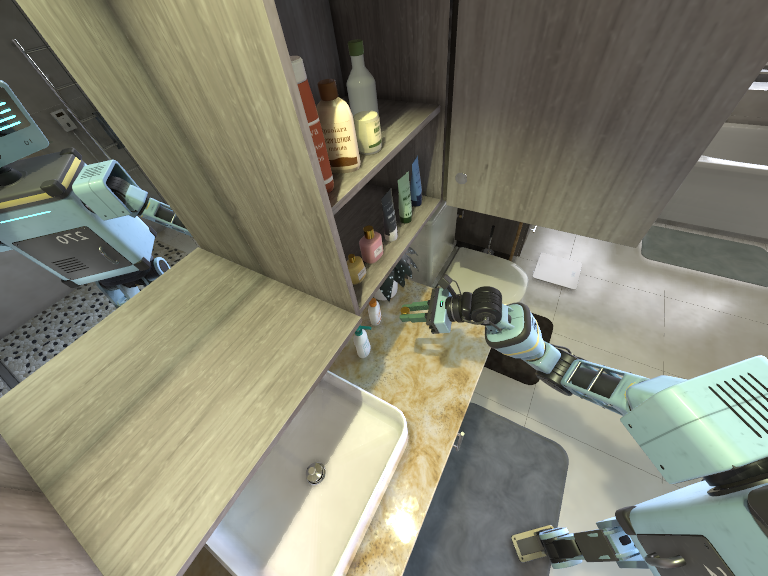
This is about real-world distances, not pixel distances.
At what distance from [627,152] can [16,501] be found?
1.213m

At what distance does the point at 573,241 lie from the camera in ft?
8.205

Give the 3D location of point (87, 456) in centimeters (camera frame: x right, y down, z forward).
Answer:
(-52.6, 29.9, 53.9)

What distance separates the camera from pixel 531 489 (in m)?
1.453

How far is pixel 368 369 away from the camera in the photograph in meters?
1.109

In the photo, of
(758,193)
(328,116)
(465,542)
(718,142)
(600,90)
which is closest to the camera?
(328,116)

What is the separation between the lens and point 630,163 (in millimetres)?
630

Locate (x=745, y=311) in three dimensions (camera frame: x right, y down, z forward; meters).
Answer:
(2.314, 0.150, 1.944)

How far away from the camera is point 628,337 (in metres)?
1.911

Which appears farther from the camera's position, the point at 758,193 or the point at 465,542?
the point at 758,193

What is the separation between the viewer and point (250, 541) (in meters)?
0.802

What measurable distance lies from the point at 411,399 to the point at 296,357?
535mm

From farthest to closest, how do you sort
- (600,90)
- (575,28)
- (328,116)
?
(600,90), (575,28), (328,116)

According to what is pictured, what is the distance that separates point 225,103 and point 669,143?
77.7 cm

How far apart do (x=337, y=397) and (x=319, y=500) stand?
0.288m

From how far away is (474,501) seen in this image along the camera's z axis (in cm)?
144.5

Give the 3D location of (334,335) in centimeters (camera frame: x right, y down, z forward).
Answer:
(-10.6, 10.2, 65.1)

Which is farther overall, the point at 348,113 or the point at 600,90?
the point at 600,90

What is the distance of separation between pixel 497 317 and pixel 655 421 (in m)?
0.302

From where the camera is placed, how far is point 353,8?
2.260 feet

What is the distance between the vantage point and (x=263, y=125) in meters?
0.407

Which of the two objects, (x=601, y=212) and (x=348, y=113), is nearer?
(x=348, y=113)

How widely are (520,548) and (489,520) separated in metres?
0.146
